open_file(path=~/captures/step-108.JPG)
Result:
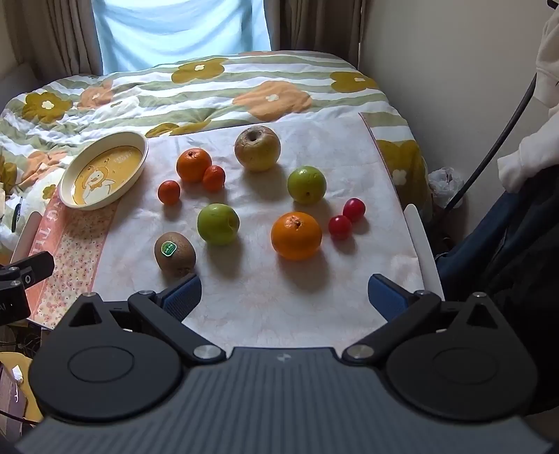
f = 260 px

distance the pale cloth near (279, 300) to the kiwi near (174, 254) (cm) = 13.5
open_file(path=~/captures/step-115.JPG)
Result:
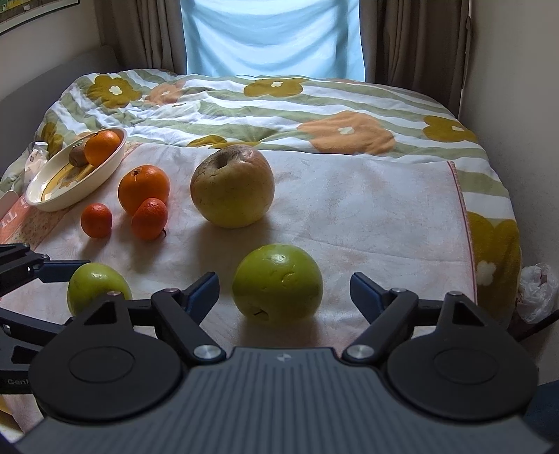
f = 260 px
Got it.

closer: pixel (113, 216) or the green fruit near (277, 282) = green fruit near (277, 282)
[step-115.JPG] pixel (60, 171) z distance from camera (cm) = 33.3
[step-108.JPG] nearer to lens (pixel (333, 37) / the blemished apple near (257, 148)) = blemished apple near (257, 148)
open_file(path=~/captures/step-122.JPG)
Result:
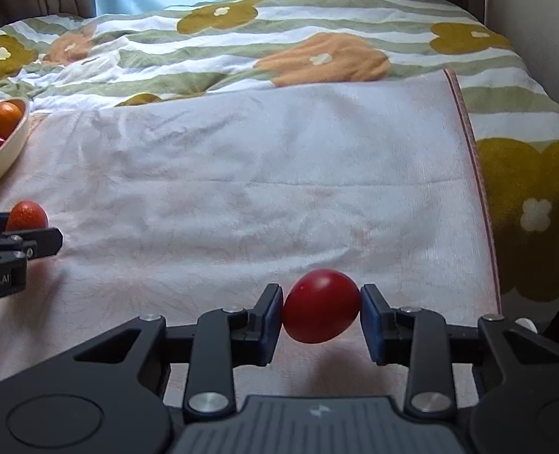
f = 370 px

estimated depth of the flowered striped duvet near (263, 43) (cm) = 85.6
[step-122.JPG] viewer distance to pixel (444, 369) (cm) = 6.6
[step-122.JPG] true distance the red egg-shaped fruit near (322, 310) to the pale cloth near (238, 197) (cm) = 13.5
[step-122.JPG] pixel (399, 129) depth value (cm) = 27.0
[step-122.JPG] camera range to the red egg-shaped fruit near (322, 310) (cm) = 13.4
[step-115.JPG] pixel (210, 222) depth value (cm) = 23.6
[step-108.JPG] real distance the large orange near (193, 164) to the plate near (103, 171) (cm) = 21.5
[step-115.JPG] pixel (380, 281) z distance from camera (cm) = 18.1
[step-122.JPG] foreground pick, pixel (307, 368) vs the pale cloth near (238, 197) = pixel (307, 368)
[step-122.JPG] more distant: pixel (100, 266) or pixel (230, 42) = pixel (230, 42)
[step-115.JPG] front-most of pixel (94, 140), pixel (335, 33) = pixel (94, 140)
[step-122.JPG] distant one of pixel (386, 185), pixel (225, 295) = pixel (386, 185)
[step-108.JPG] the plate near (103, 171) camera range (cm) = 41.5
